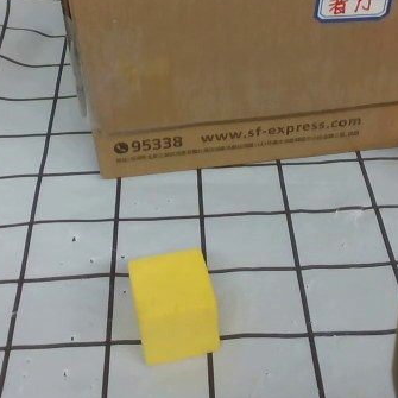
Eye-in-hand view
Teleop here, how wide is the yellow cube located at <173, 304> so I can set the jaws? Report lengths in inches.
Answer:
1.4 inches.
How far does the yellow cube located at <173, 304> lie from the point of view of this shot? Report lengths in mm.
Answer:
322 millimetres.
